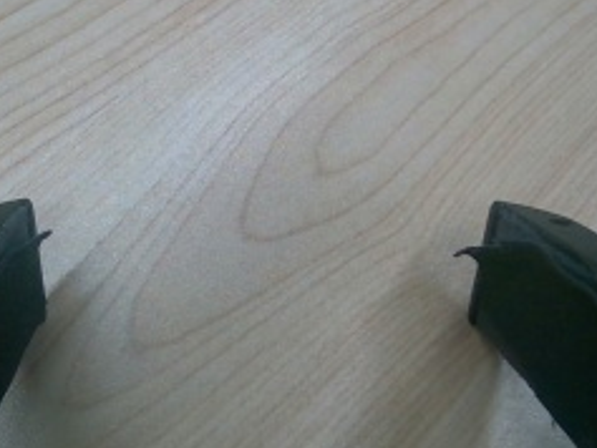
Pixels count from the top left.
Prompt: camera to pixel x=472, y=210 longer than camera to pixel x=16, y=343? Answer yes or no.
Response: yes

Prompt: Any idea how far pixel x=562, y=273 is from pixel x=132, y=51? I need it in meters.
Response: 0.096

Prompt: depth from camera for pixel x=379, y=265
I need it in meters.
Response: 0.108

Prompt: How far back from the lens is pixel x=162, y=424? I need it in meters.
Response: 0.088

